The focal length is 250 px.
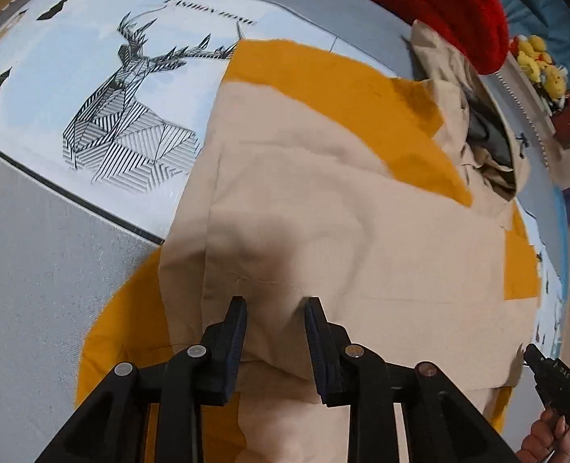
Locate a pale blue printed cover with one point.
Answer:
[76,47]

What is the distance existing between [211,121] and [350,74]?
0.487ft

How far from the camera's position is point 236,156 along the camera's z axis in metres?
0.129

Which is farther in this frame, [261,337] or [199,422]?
[261,337]

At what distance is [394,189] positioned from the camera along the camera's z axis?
0.155 metres

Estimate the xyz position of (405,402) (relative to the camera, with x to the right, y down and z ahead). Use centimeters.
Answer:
(4.2, 5.8, 6.3)

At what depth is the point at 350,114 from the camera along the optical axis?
161 millimetres

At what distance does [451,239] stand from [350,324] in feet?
0.404

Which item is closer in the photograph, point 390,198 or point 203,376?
point 203,376

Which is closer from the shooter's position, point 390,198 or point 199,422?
point 199,422

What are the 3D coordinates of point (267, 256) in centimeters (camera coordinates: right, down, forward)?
(-0.8, 1.2, 12.2)

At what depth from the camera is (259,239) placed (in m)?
0.122

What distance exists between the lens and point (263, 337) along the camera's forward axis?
0.122 meters

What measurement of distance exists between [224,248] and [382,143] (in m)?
0.130

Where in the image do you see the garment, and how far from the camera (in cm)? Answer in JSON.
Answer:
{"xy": [338, 207], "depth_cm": 13.6}

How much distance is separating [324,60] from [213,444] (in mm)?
315

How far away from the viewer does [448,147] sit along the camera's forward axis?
199 millimetres

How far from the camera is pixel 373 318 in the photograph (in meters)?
0.140

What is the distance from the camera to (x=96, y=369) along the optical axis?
0.328 ft
